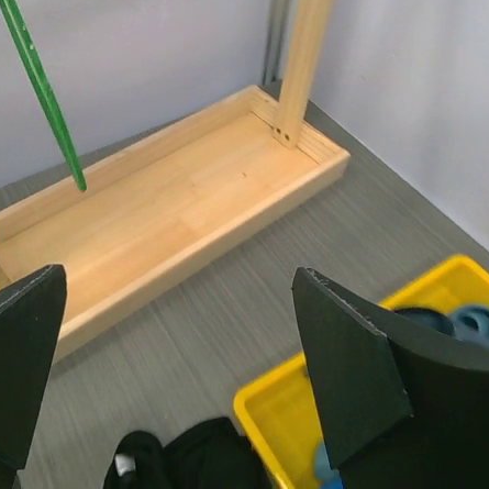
Input: camera to the yellow plastic tray at [275, 407] distance pls
(in inches) Leave out the unit.
Output: 20.2
Input: Compute the lateral displacement of the yellow plastic tray at [275, 407] from the center of the fingertips. (in inches) Leave out the unit. Positive means right.
Output: 4.3
